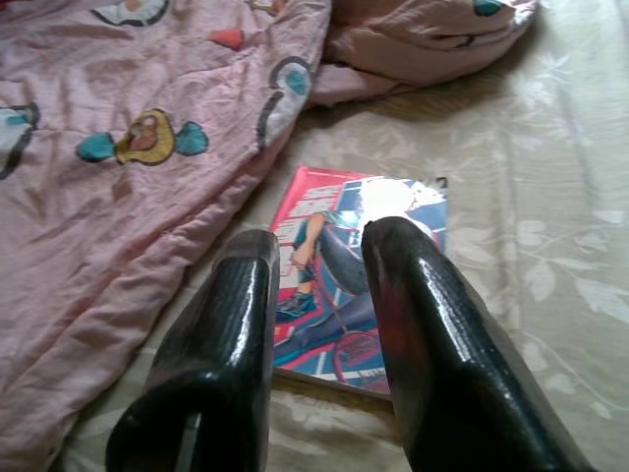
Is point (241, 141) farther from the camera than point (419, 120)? No.
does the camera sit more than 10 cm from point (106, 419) Yes.
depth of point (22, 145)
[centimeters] Somewhere near 38.8 cm.
